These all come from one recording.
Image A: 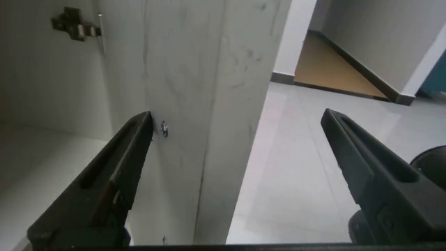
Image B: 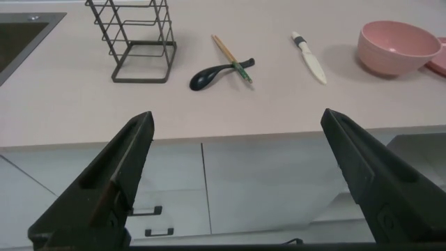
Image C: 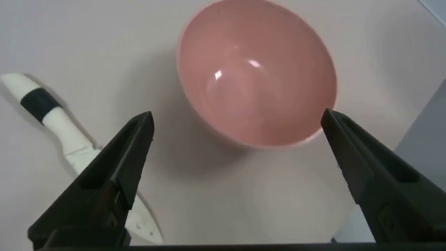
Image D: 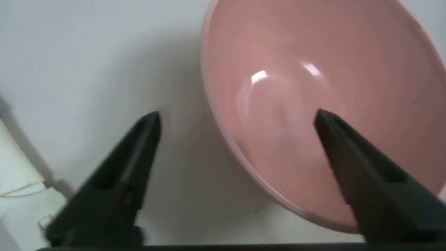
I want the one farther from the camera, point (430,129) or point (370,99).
point (370,99)
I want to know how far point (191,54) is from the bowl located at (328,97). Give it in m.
0.112 m
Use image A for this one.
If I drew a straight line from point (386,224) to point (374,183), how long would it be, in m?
0.014 m
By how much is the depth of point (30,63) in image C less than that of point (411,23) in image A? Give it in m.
1.389 m
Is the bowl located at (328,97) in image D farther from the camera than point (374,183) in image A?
yes
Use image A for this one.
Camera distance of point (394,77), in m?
1.688 m
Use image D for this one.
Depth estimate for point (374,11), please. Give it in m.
0.146 m
